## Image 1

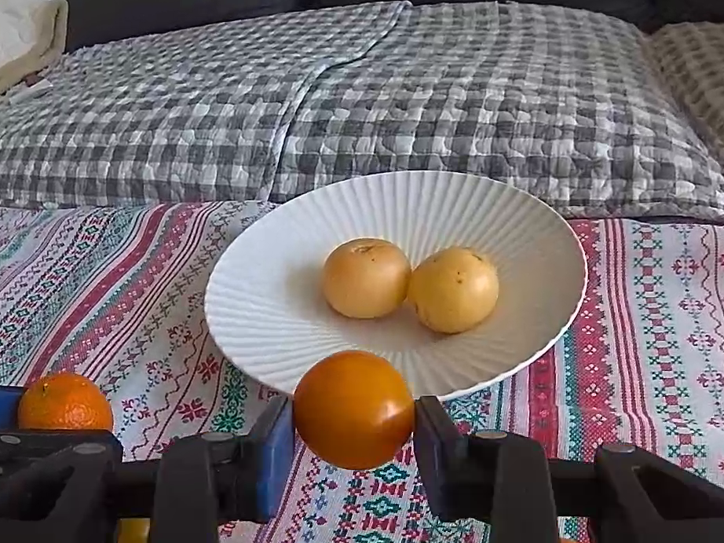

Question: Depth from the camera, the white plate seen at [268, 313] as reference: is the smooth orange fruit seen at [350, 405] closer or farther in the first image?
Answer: closer

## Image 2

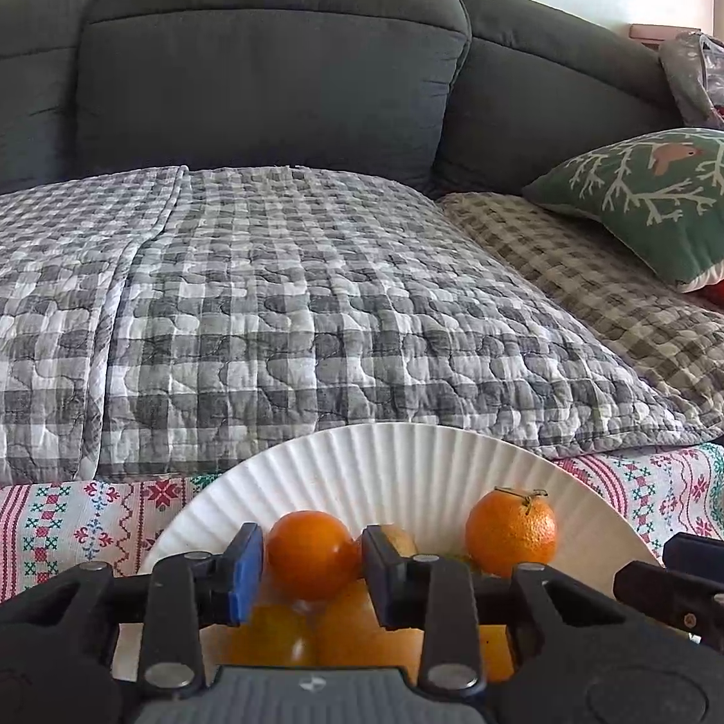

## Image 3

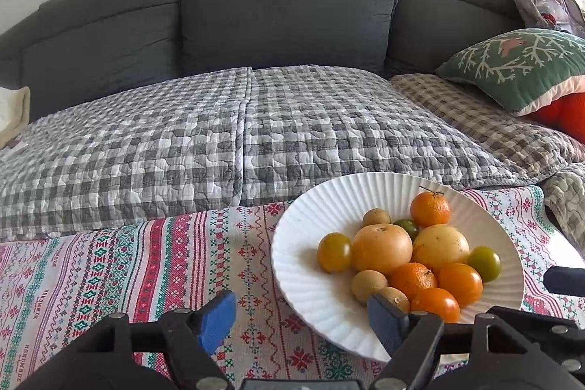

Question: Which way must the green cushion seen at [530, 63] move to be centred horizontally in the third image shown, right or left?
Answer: left

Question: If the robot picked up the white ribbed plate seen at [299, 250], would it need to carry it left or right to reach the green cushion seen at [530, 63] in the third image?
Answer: right

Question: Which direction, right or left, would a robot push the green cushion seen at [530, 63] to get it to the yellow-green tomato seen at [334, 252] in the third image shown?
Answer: left

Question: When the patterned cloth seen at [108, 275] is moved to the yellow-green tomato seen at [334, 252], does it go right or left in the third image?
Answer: right

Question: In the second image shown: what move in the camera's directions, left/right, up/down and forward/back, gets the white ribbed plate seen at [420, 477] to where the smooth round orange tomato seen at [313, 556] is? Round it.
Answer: 5 cm left, 2 cm down, 5 cm back

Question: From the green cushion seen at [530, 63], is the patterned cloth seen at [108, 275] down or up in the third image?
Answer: down

